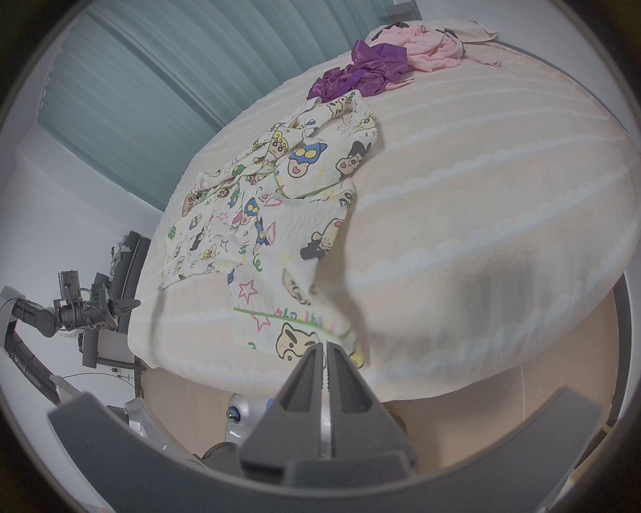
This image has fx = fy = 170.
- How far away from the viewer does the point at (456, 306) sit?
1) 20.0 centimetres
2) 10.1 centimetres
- 2)
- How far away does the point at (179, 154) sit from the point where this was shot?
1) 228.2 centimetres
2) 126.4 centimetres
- 2)
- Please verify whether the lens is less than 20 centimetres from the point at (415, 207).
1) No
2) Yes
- 2)
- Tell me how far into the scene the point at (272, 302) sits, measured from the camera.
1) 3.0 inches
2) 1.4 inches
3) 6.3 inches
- 3)
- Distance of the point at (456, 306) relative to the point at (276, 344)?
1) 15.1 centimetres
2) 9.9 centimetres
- 1)
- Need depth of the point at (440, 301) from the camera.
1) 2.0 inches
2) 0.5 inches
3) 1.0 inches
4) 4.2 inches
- 4)
